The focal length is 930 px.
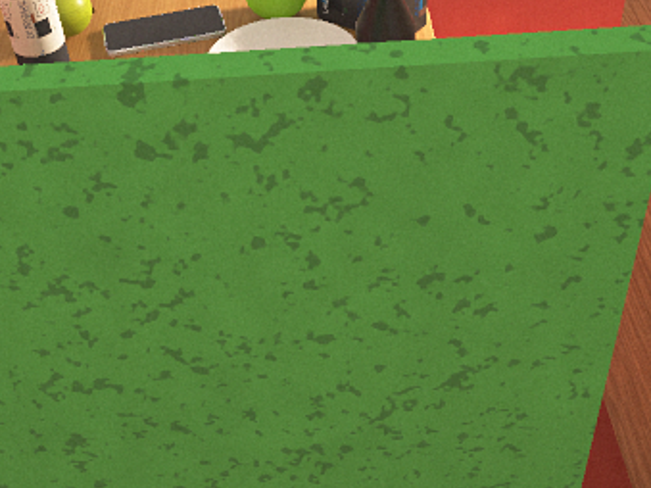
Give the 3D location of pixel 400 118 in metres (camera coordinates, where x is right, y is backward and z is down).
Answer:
(0.033, -0.402, -0.055)

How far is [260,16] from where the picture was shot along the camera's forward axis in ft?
3.79

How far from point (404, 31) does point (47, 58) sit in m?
0.44

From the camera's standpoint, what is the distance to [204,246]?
45.1 centimetres

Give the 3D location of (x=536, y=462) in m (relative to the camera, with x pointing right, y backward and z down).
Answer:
(0.131, -0.588, 0.135)

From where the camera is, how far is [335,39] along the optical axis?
1098 mm

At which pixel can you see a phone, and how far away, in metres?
(164,31), 1.142 metres

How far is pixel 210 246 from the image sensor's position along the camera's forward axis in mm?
451

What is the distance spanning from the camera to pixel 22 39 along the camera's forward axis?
1039mm

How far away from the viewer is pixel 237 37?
1.11 meters

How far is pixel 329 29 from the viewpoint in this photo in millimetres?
1109

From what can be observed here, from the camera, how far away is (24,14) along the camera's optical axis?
101.6 cm
